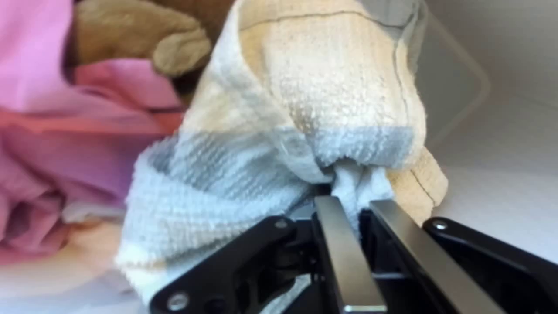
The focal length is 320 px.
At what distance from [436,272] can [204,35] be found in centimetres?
14.5

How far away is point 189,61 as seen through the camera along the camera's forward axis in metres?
0.160

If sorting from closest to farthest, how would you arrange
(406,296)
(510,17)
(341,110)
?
(406,296) → (341,110) → (510,17)

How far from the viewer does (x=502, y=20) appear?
0.648ft

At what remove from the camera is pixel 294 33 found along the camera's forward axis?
0.128 meters

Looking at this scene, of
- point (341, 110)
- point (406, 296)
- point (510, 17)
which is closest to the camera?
point (406, 296)

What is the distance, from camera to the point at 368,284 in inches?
3.16

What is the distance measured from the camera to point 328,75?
12.5cm

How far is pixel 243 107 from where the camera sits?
121 millimetres

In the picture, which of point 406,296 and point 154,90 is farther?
point 154,90

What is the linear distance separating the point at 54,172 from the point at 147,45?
0.081 m

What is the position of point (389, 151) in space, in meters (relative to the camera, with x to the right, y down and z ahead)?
(0.042, -0.003, 0.125)

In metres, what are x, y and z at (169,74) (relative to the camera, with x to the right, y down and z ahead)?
(-0.054, -0.041, 0.156)

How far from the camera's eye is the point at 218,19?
16.3 cm

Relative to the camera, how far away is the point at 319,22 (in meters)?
0.129

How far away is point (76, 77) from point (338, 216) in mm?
131

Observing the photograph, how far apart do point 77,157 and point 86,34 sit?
59 mm

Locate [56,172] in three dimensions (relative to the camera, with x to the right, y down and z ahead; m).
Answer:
(-0.114, 0.007, 0.163)

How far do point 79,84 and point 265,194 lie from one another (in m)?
0.100

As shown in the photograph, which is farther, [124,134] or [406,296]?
[124,134]

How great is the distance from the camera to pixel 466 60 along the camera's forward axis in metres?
0.206

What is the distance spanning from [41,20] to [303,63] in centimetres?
11.4

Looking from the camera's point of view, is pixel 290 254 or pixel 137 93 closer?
pixel 290 254
